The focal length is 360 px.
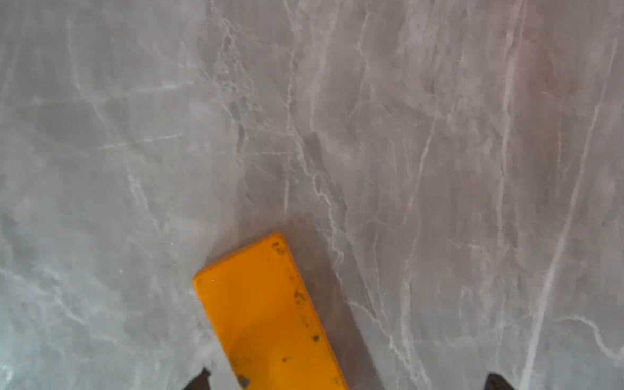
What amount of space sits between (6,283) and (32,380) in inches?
1.10

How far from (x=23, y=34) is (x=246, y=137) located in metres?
0.068

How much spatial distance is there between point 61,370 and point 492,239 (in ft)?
0.491

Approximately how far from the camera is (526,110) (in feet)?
0.437

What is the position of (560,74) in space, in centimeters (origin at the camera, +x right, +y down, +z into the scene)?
(10.1, -4.6, 13.5)

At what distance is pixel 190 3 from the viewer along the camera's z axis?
0.119m

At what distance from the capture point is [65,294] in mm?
117

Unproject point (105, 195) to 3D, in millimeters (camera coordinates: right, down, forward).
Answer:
(-63, 0, 118)

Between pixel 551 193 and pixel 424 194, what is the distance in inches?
2.17

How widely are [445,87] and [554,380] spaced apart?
119 millimetres

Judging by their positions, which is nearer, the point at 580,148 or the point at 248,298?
the point at 248,298

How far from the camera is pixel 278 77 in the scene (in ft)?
0.402

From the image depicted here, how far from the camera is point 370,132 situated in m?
0.126

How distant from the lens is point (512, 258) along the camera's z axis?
0.133 meters

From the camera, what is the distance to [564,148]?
0.135 metres

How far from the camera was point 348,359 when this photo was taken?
0.127 metres

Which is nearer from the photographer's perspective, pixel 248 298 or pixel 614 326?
pixel 248 298

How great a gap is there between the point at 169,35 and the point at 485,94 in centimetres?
11.3

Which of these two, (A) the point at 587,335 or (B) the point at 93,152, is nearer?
(B) the point at 93,152

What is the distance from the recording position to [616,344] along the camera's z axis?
13.9cm

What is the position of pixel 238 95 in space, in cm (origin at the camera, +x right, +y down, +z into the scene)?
(-2.3, -3.1, 12.1)
